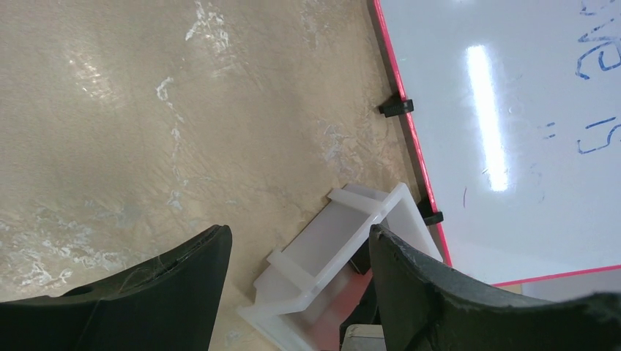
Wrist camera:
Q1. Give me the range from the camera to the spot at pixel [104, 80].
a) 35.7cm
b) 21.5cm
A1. b

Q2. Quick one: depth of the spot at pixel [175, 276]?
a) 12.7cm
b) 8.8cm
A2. b

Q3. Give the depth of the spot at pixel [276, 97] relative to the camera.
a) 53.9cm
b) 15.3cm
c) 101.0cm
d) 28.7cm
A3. d

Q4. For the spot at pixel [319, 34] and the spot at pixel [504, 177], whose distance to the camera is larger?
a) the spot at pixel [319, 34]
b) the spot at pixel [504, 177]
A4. b

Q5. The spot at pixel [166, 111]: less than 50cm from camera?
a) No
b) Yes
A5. b

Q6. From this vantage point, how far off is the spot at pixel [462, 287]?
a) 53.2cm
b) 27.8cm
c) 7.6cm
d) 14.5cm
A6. c

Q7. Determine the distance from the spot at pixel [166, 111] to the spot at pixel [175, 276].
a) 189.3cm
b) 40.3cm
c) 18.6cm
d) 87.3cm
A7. c

